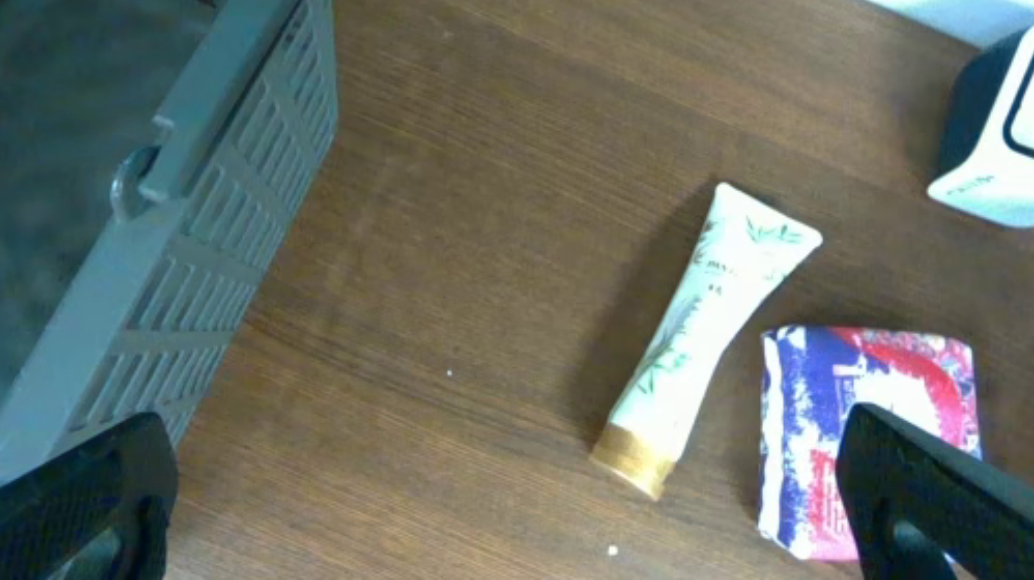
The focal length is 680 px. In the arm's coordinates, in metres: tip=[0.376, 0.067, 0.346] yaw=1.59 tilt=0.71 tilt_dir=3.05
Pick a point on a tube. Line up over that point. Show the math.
Tube: pixel (755, 241)
Spot straight below the gripper: (453, 394)
Offset right in the picture ≈ 0.200 m
Offset up in the picture ≈ 0.103 m
Picture right, in the arm's axes = (cos(yaw), sin(yaw)) = (cos(1.59), sin(1.59)) = (-0.019, 1.000)
Picture up, in the arm's axes = (-sin(yaw), cos(yaw)) = (-1.000, -0.019)
Move = offset right × picture right + offset up × picture up = 0.200 × (-0.019, 1.000) + 0.103 × (-1.000, -0.019) = (-0.107, 0.198) m
Goal = tip + move = (0.376, 0.067) + (-0.107, 0.198) = (0.269, 0.265) m
Distance to move = √((-0.107)² + 0.198²) = 0.225 m
Lined up before moving (within 0.02 m)? 0.225 ≥ 0.02, so no
